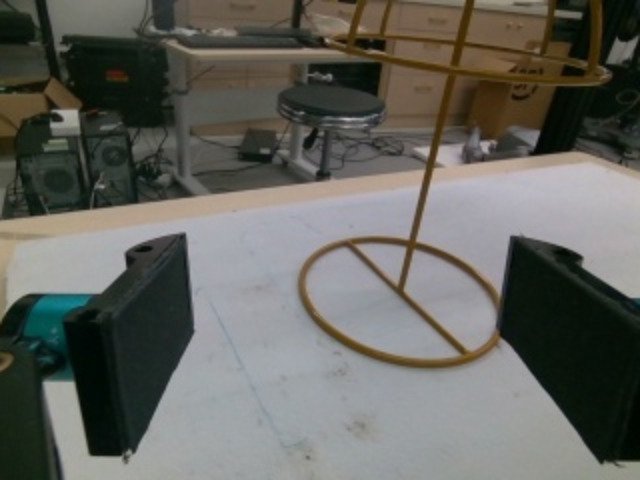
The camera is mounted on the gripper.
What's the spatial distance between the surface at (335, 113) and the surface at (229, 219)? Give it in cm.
About 80.9 centimeters apart.
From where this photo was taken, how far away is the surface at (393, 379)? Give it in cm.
Roughly 27.4 centimeters from the viewpoint.
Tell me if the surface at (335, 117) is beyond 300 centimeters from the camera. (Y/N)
N
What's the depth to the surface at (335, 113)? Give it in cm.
That's 116.2 centimeters.
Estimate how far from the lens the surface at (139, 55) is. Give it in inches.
95.5 inches.
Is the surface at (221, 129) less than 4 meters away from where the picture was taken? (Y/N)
Y
